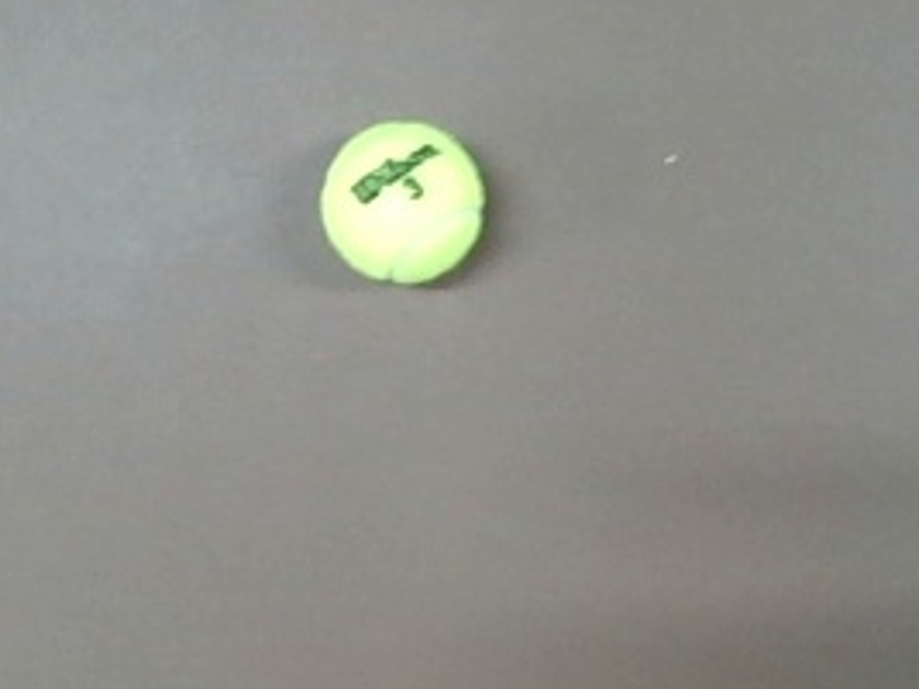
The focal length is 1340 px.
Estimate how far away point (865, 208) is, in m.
0.608
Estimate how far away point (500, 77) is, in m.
0.602
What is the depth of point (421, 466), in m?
0.626
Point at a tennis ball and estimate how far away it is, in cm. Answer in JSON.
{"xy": [404, 194], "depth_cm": 54.9}
